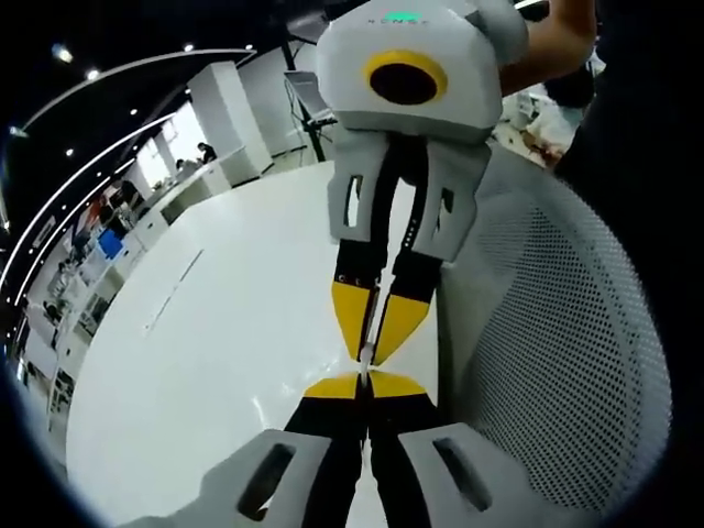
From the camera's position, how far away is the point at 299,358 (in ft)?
0.84

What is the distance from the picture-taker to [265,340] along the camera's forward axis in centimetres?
28.6

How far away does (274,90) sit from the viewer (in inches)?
145.96

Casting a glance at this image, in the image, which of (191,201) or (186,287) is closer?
(186,287)

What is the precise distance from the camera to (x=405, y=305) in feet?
0.39

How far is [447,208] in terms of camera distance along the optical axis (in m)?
0.11

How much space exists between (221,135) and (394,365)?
5108 mm

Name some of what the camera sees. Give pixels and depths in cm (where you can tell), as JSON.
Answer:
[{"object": "glossy white table", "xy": [209, 330], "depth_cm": 32.3}, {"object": "white mesh chair", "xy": [561, 330]}, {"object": "thin clear bag", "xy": [372, 330]}]

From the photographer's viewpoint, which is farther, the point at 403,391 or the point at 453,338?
the point at 453,338

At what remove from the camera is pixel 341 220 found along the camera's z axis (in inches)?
4.83

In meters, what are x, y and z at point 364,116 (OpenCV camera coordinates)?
(0.003, -0.066, 0.089)

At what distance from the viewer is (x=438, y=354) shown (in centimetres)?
22.7

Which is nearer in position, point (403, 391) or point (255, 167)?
point (403, 391)

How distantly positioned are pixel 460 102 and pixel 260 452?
0.13 m

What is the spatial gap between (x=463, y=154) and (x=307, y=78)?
1.06 meters

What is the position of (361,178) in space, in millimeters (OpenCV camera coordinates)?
(1, -45, 117)

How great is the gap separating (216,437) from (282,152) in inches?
216.65

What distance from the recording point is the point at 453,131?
8.4 centimetres
